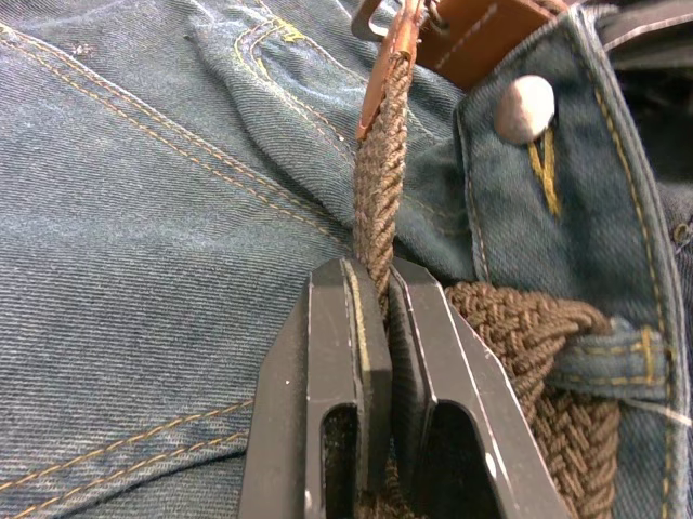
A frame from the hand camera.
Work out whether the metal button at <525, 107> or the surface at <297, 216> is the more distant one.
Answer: the surface at <297, 216>
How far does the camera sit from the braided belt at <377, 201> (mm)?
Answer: 86 mm
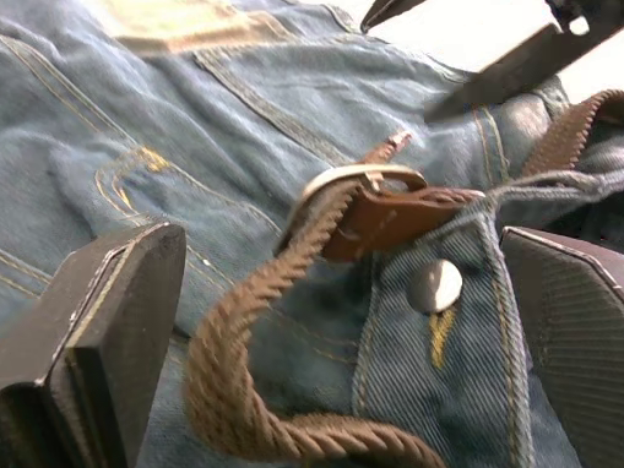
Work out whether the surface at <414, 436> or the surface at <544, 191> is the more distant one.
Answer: the surface at <544, 191>
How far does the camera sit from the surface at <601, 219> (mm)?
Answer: 220 mm
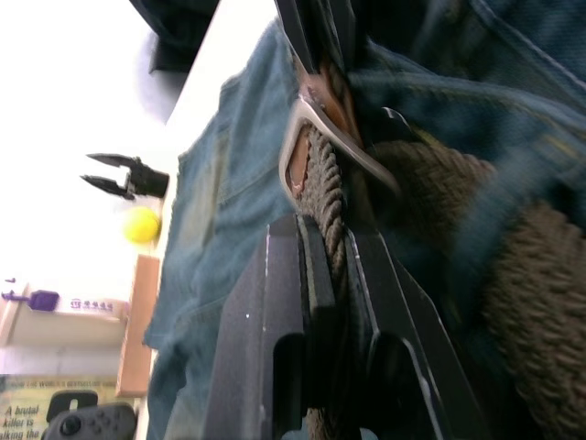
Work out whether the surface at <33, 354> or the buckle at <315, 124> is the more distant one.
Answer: the surface at <33, 354>
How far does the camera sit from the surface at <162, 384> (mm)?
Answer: 321 mm
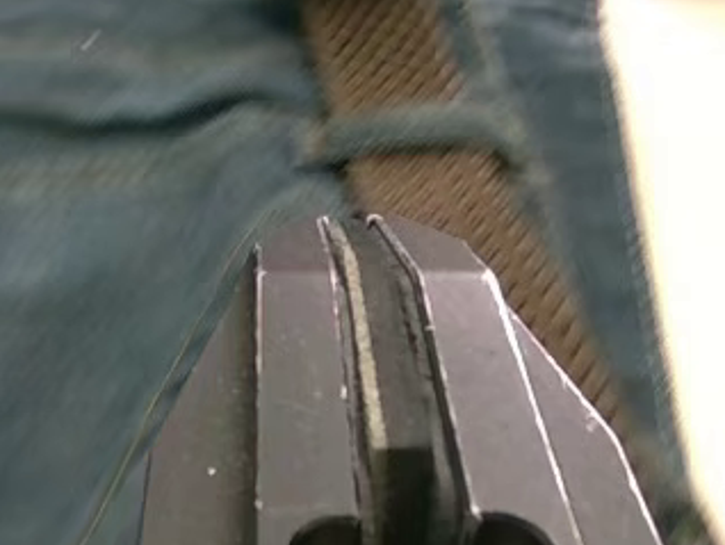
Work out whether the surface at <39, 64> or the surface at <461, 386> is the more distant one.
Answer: the surface at <39, 64>
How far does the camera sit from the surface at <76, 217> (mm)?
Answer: 197 mm
